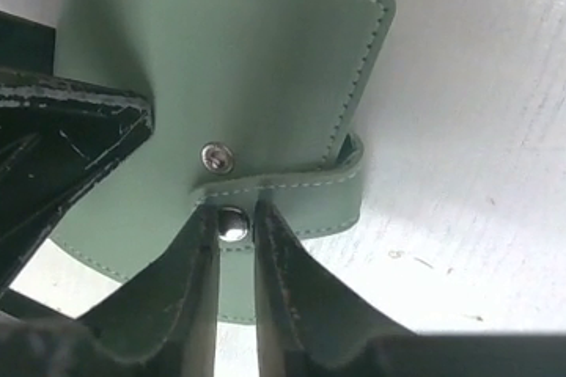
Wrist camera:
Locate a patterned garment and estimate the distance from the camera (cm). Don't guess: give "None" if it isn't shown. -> None
